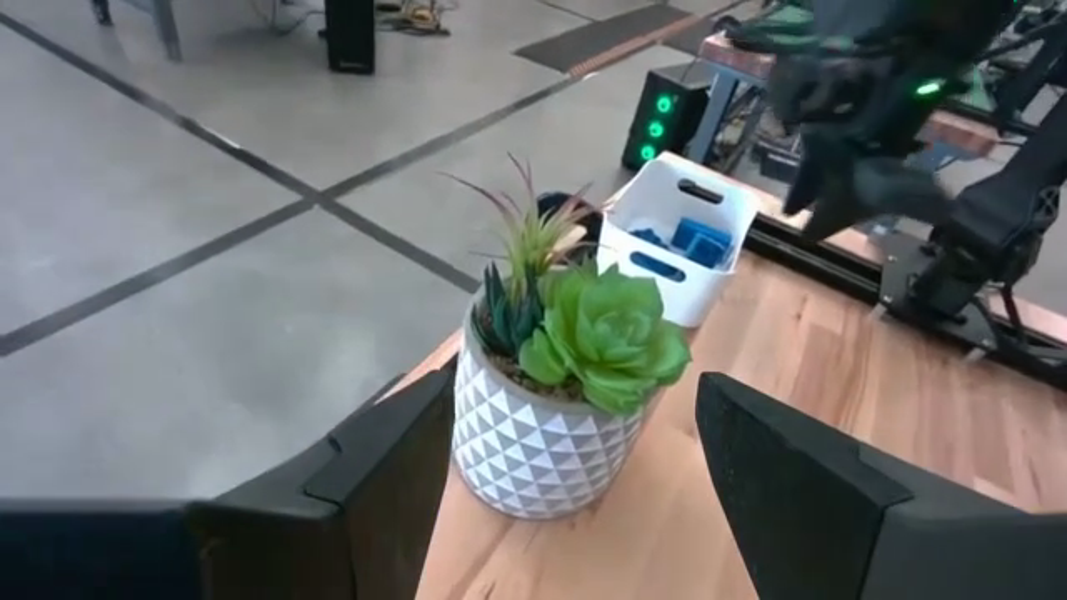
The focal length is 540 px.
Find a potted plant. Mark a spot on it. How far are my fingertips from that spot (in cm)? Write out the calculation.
Where the fingertips would meet: pixel (587, 399), depth ≈ 11.0 cm
Potted plant: pixel (572, 352), depth ≈ 28.8 cm
Forward = object depth − fingertip depth = 28.8 − 11.0 = 17.8 cm
Right of the fingertips ≈ 0.9 cm
Down from the fingertips ≈ 0.6 cm
Total distance = √(forward² + right² + down²) = √(17.8² + 0.9² + 0.6²) = 17.8 cm
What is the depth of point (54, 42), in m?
2.779
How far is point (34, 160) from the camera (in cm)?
202.1
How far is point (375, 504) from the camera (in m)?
0.066
